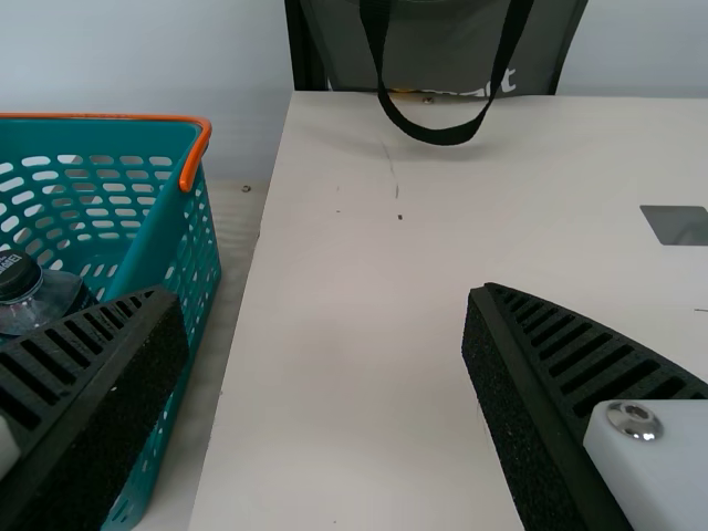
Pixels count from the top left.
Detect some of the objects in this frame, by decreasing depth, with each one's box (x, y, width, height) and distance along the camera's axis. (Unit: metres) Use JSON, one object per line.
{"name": "teal plastic basket", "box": [0, 115, 221, 416], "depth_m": 0.506}
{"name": "dark gray tote bag", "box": [301, 0, 285, 145], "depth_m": 0.409}
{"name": "clear plastic bottle", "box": [0, 250, 97, 91], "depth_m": 0.341}

